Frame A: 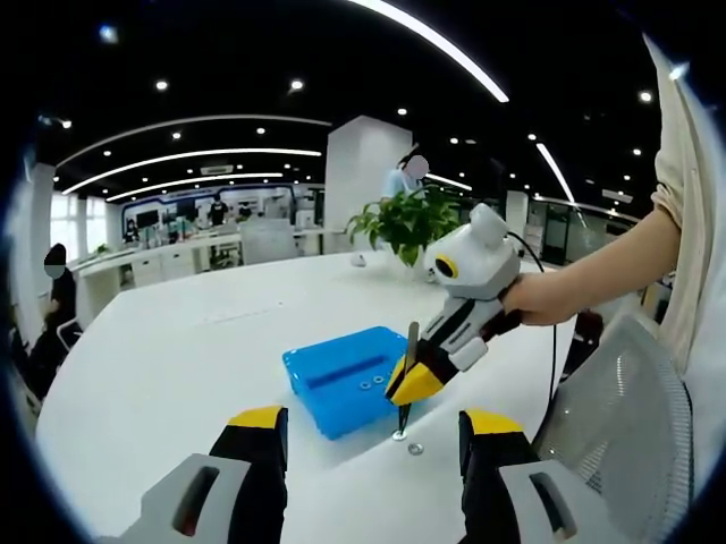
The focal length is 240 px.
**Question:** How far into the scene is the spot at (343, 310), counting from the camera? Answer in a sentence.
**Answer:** It's 56.5 cm away.

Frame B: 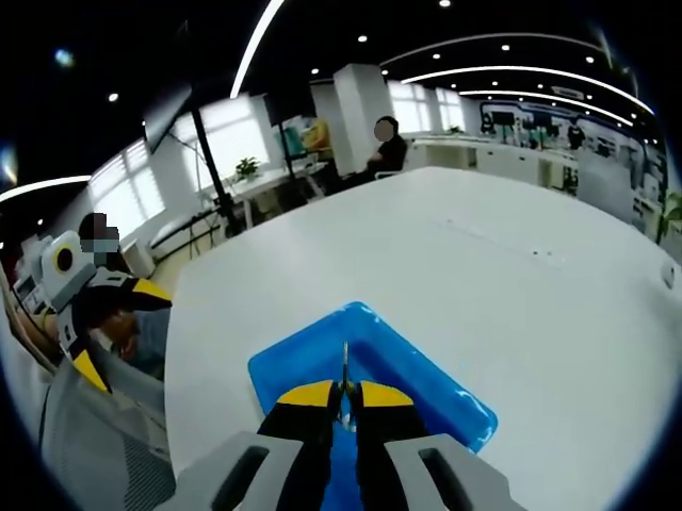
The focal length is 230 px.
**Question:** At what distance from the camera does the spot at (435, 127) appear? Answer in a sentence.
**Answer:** The spot at (435, 127) sits about 443.0 cm away.

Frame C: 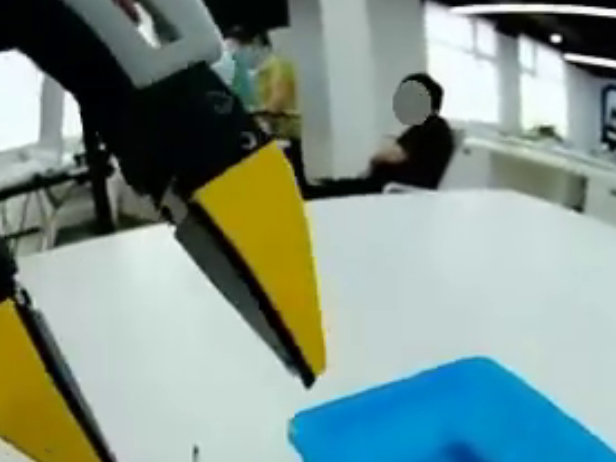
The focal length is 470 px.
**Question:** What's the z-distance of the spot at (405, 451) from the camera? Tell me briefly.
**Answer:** 21.4 cm.

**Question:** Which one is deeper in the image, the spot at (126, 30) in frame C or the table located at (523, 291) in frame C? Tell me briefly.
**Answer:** The table located at (523, 291) in frame C, I'd say.

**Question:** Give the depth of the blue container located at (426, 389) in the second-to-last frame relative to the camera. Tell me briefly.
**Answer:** Roughly 15.0 cm.

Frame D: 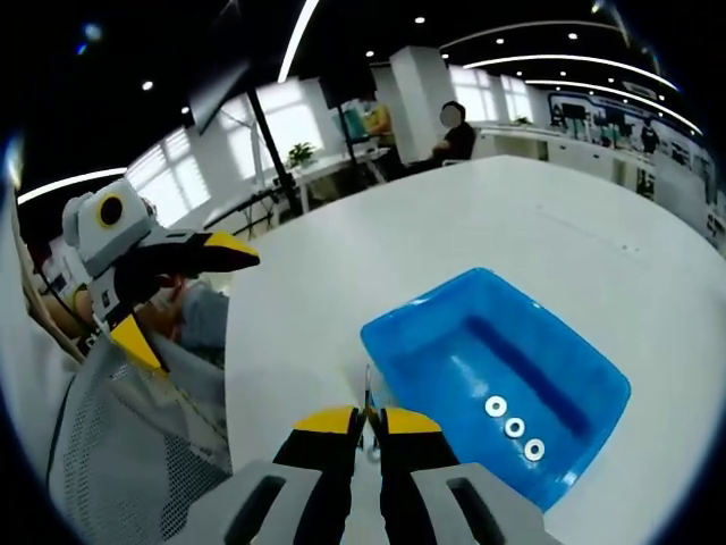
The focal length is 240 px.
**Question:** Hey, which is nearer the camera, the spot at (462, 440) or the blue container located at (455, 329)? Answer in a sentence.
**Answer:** That's the spot at (462, 440).

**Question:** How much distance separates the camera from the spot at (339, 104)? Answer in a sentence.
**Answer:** I'd say 137.8 cm.

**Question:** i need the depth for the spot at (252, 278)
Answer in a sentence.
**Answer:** It's roughly 42.1 cm from the lens.

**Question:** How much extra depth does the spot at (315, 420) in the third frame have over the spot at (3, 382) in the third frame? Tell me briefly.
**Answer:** by 11.6 cm

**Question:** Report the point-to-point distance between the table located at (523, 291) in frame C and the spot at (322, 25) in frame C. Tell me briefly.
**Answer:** About 460.4 cm, straight-line.

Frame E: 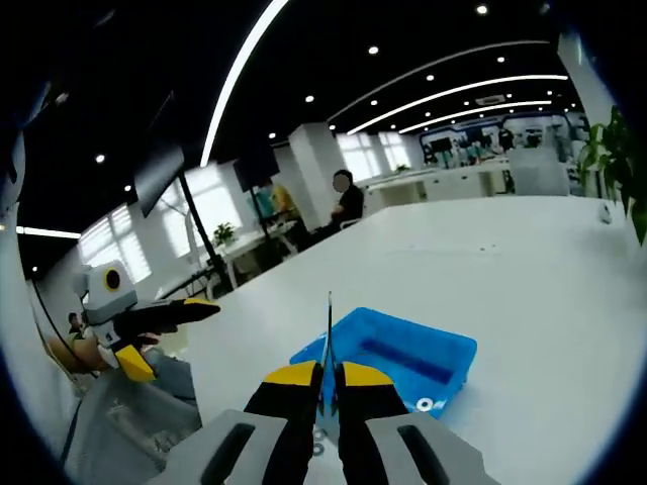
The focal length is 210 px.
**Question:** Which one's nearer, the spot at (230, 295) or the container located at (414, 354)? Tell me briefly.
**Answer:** the container located at (414, 354)

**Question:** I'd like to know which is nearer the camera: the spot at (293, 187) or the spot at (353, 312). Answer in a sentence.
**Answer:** The nearer one is the spot at (353, 312).

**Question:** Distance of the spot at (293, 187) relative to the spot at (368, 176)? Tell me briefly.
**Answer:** Roughly 204.3 cm.

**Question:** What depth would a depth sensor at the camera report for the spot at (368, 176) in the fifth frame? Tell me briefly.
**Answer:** Looks like 522.7 cm.

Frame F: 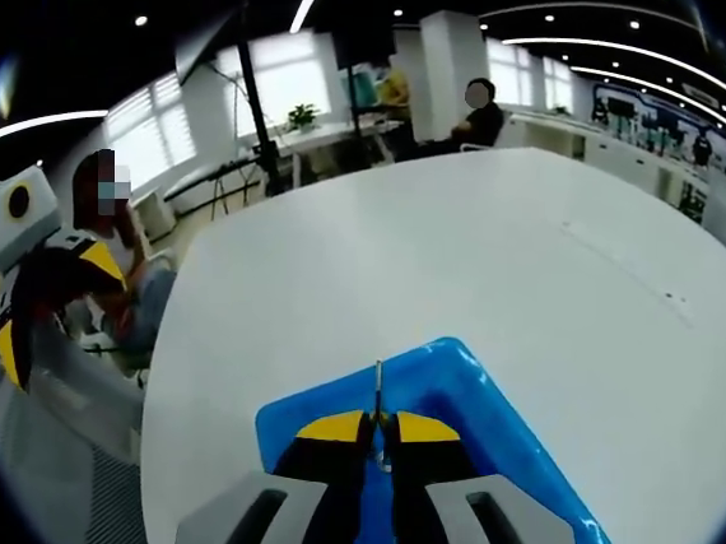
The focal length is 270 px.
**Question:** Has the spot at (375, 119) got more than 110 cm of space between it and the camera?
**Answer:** yes

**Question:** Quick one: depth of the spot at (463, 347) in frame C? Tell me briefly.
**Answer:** Maybe 35.5 cm.

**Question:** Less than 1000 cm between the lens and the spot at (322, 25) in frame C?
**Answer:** yes

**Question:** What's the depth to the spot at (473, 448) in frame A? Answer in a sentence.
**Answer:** The depth is 6.8 cm.

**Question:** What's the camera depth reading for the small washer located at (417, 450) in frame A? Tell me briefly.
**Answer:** Roughly 21.3 cm.

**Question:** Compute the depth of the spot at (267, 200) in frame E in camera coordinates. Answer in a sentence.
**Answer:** Its depth is about 182.7 cm.

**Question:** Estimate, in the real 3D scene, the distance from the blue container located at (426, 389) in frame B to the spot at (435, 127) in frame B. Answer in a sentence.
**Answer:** I get 608.2 cm.

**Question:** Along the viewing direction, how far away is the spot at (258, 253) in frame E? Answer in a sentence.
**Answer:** The camera is 267.9 cm from the spot at (258, 253) in frame E.

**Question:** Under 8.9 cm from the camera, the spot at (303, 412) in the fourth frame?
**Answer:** no

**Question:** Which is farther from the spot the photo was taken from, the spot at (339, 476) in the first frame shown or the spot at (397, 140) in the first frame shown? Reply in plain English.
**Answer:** Looks like the spot at (397, 140) in the first frame shown.

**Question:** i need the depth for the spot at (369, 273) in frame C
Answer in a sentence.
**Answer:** I'd say 50.1 cm.

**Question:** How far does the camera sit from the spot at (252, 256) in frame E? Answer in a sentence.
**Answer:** It's 271.1 cm away.

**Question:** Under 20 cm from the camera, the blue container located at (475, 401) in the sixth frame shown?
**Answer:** yes

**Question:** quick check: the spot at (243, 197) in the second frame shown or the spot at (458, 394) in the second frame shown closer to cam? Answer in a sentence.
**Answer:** The spot at (458, 394) in the second frame shown is closer to the camera.

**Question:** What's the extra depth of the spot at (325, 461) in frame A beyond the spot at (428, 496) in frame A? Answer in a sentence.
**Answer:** The spot at (325, 461) in frame A is 3.7 cm farther back.

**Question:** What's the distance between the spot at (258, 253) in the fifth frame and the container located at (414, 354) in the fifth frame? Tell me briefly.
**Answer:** About 265.9 cm.

